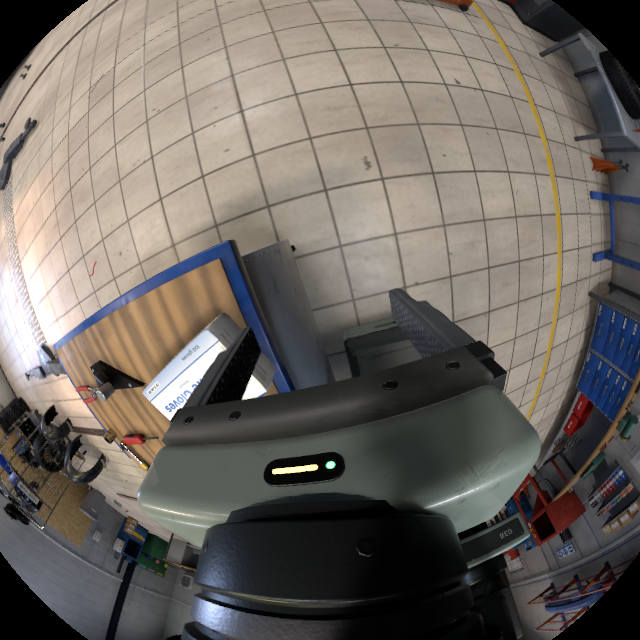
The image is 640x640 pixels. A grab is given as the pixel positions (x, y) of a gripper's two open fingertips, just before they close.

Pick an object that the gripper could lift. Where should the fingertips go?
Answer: [[94, 380], [119, 399]]

